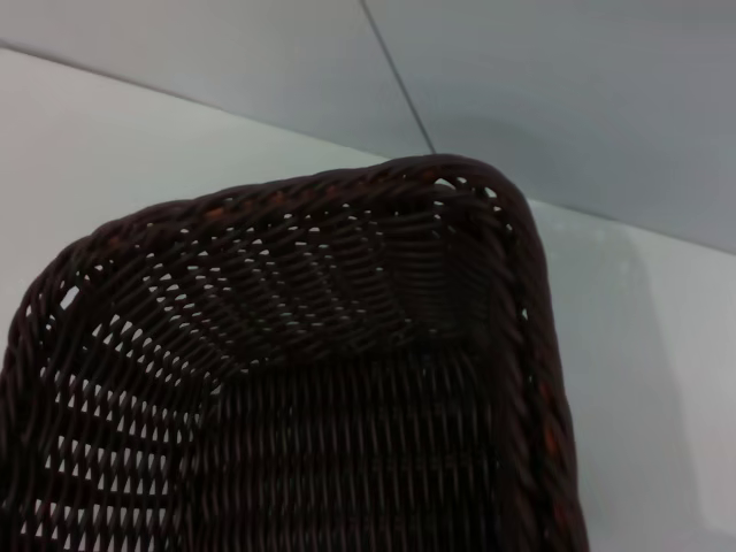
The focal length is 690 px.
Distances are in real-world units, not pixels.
Prompt: What distance is there between pixel x=85, y=102 and pixel x=108, y=98? Round it.
Response: Somewhere around 2 centimetres.

Prompt: What's the camera depth reading for pixel x=282, y=148? Round it.
Response: 43 centimetres or so.

Prompt: Using depth, how far is pixel x=37, y=140 from pixel x=58, y=139? Round it.
Response: I'd say 2 centimetres.

Prompt: how far away is pixel x=92, y=185 from pixel x=205, y=128
Round it.
Response: Close to 8 centimetres.

Prompt: What distance is pixel x=37, y=140 from the camera at? Round it.
Response: About 49 centimetres.

Prompt: Find the distance between pixel x=92, y=185 and the camera. Round it.
Response: 45 centimetres or so.

Prompt: Range to pixel x=58, y=139? Round it.
Response: Roughly 48 centimetres from the viewpoint.

Prompt: What distance separates pixel x=108, y=98 from the camera? Round it.
Response: That's 48 centimetres.

